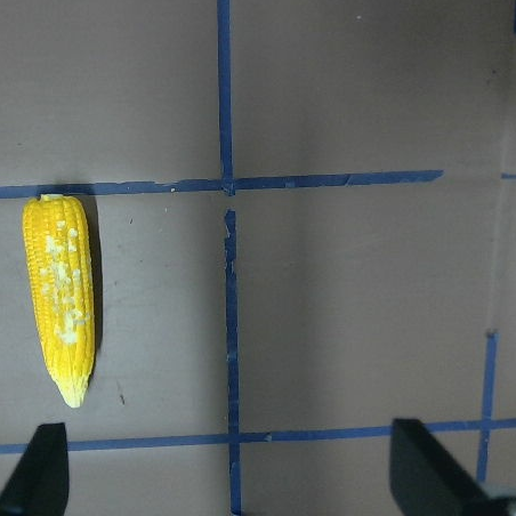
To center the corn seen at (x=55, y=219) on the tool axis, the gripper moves 11 cm to the left and 5 cm up.
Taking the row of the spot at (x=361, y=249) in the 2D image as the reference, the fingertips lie below it.
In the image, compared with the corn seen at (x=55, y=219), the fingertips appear lower.
